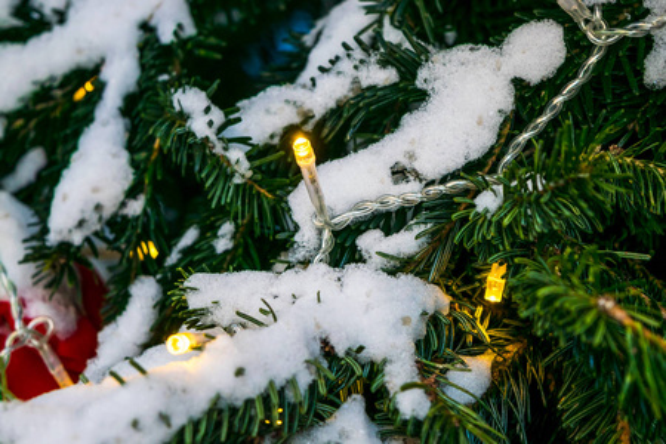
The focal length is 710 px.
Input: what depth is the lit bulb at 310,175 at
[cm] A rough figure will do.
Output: 26cm
